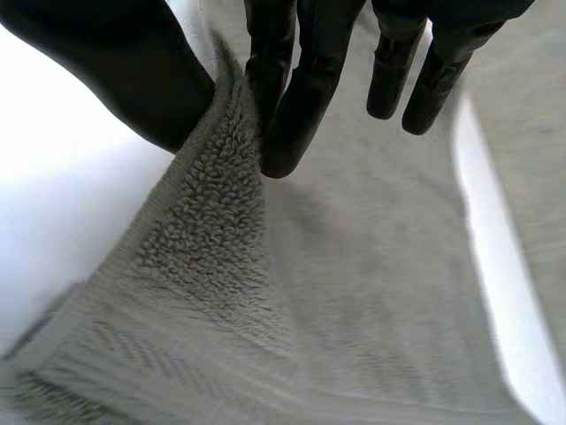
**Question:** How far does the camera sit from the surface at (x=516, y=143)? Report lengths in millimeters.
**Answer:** 662 mm.

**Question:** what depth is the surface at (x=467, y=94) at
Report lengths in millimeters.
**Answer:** 787 mm.

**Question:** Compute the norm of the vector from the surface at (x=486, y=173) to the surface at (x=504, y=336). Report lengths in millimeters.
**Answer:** 327 mm.

